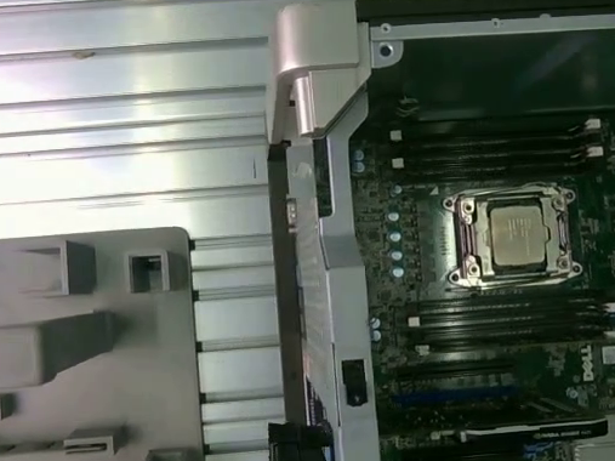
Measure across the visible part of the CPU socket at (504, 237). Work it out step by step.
True size ≈ 8.7 cm
Edges: (456, 242), (569, 231)
Size in pixels = √((569 − 456)² + (242 − 231)²) = 114 px
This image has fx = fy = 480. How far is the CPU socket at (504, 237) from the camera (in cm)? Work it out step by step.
Depth = focal length × true size ÷ size in pixels = 480 × 8.7 ÷ 114 = 36.6 cm
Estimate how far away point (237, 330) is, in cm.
37.3
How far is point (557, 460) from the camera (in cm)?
35.7
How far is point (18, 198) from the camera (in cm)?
37.4
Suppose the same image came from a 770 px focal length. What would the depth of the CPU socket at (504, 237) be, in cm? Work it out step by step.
Depth = focal length × true size ÷ size in pixels = 770 × 8.7 ÷ 114 = 58.8 cm
